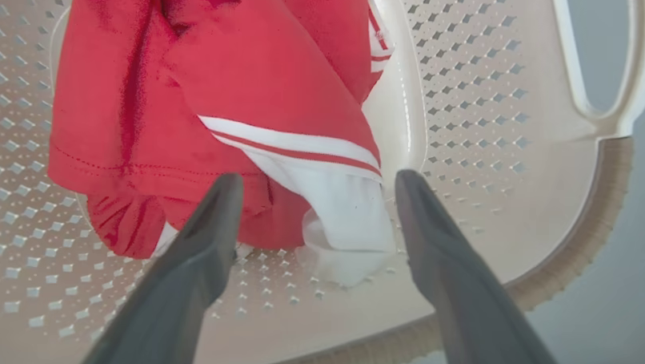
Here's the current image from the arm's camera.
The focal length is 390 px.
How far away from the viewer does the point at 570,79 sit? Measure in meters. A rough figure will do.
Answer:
About 0.19 m.
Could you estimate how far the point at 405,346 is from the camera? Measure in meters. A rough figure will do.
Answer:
About 0.15 m.
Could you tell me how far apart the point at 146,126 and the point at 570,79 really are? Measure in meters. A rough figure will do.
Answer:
About 0.22 m.
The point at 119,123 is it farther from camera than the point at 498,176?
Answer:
No.
